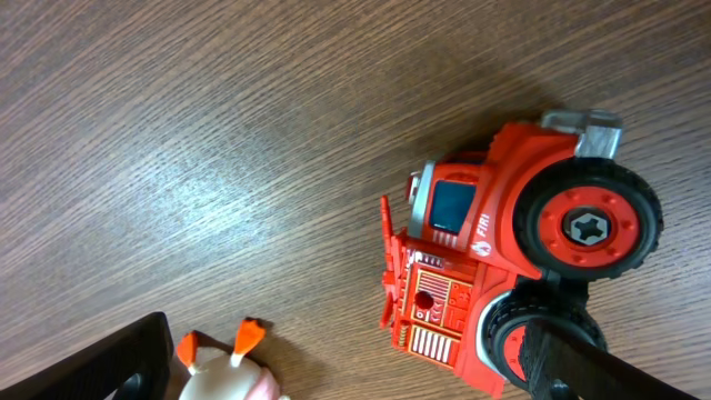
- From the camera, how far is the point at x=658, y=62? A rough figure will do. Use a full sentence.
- The camera is separated from the point at x=658, y=62 by 13 cm.
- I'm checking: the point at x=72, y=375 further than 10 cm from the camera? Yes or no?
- no
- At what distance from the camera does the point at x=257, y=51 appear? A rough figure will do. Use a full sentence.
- The point at x=257, y=51 lies at roughly 16 cm from the camera.
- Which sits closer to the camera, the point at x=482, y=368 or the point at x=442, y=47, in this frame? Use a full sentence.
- Of the two, the point at x=482, y=368 and the point at x=442, y=47, the one nearest the camera is the point at x=482, y=368.
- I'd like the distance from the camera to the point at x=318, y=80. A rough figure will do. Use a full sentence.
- In this image, the depth of the point at x=318, y=80 is roughly 16 cm.
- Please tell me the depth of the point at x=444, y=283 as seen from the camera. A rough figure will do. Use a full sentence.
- The camera's distance to the point at x=444, y=283 comes out to 12 cm.
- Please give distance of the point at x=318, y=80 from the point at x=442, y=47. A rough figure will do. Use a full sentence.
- In the real scene, the point at x=318, y=80 and the point at x=442, y=47 are separated by 6 cm, point to point.
